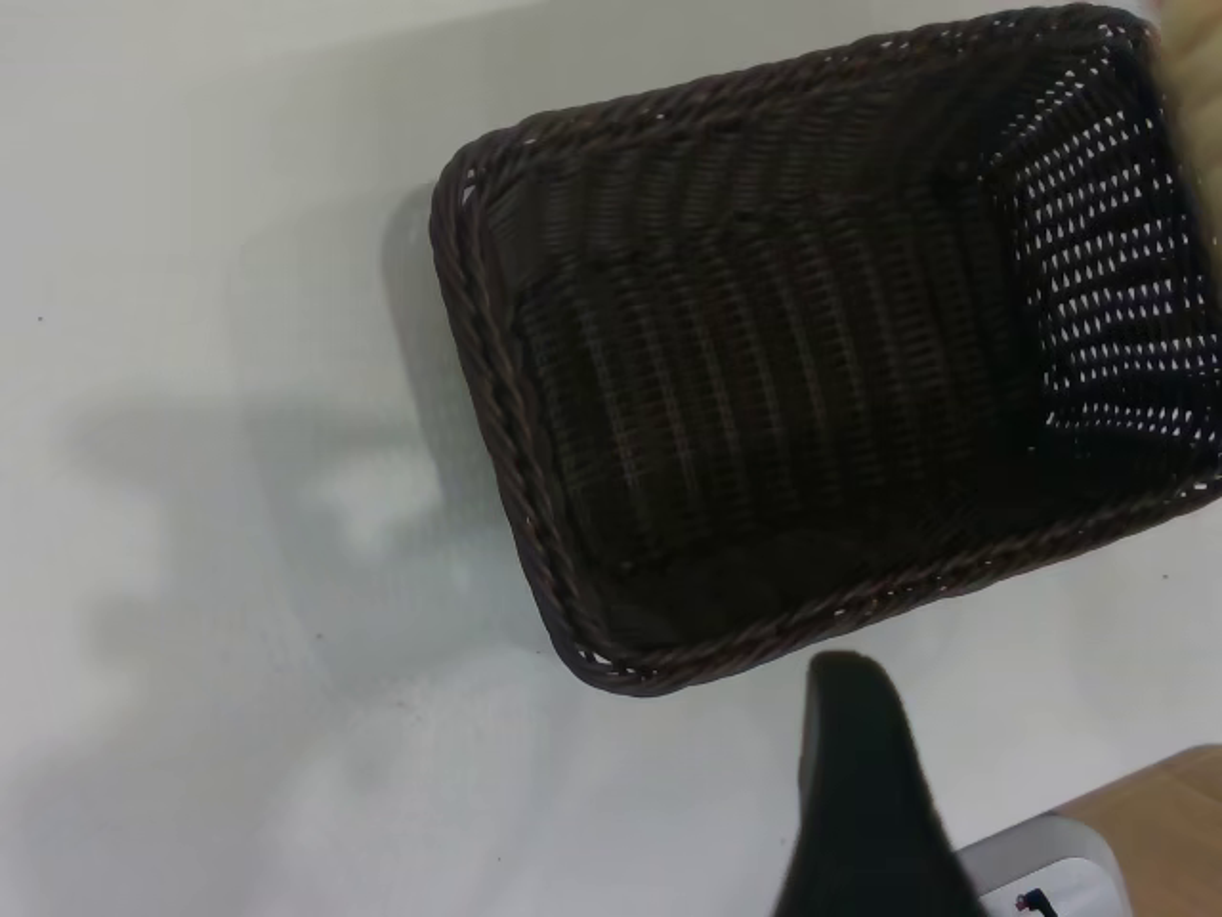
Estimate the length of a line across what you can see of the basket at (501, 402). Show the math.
True size: about 19.7 cm
Opposite edges: (770, 64), (912, 608)
Apparent size = sqrt((912 - 770)^2 + (608 - 64)^2) = 562 px
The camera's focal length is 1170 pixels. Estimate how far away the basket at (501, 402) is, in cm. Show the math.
Distance from the camera = focal length * true size / apparent size = 1170 * 19.7 / 562 = 41.0 cm
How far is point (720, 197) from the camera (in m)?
0.467
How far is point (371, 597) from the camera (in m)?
0.470
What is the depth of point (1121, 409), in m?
0.492
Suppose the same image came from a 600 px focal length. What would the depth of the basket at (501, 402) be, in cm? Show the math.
Distance from the camera = focal length * true size / apparent size = 600 * 19.7 / 562 = 21.0 cm
